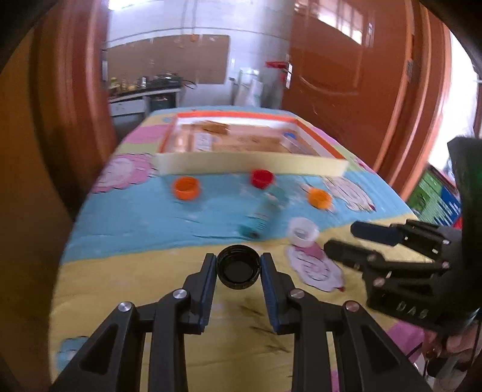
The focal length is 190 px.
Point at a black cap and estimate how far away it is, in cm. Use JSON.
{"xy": [238, 267], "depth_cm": 12.1}
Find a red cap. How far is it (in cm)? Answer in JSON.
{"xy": [261, 178], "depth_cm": 23.8}
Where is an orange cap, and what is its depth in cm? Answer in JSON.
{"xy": [184, 187], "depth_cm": 20.6}
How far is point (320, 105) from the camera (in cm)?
76.2
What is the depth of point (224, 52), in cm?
153.6
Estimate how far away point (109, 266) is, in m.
0.125
